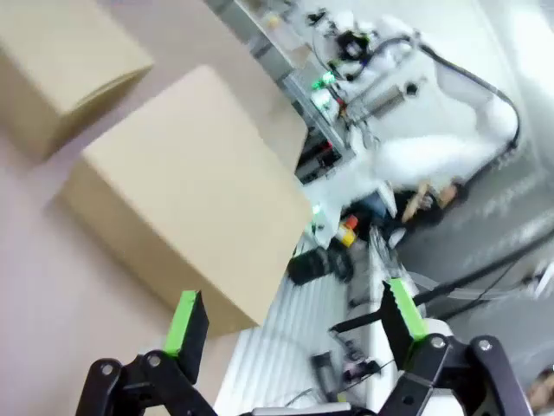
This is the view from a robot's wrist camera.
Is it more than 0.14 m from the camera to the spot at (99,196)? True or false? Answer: True.
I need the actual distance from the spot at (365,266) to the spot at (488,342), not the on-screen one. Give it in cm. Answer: Approximately 107.6 cm.
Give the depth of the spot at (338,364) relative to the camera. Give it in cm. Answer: Approximately 80.3 cm.
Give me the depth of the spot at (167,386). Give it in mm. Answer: Approximately 82 mm.
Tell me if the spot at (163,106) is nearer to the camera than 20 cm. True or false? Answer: False.
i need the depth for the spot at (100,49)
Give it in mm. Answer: Approximately 276 mm.
